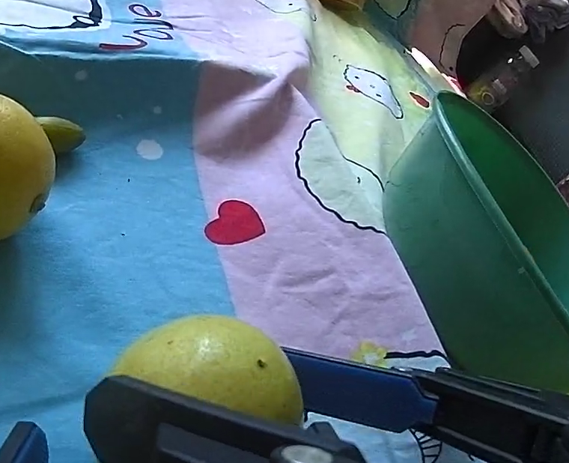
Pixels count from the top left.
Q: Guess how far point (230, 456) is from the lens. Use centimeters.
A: About 6.3 centimeters from the camera.
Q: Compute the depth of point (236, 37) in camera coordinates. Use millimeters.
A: Maybe 321 millimeters.
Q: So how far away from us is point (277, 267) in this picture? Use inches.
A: Point (277, 267) sits about 7.8 inches away.
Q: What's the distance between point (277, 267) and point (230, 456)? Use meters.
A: Roughly 0.138 meters.
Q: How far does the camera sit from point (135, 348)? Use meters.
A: Depth: 0.106 meters.
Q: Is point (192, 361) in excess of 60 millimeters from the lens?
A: yep
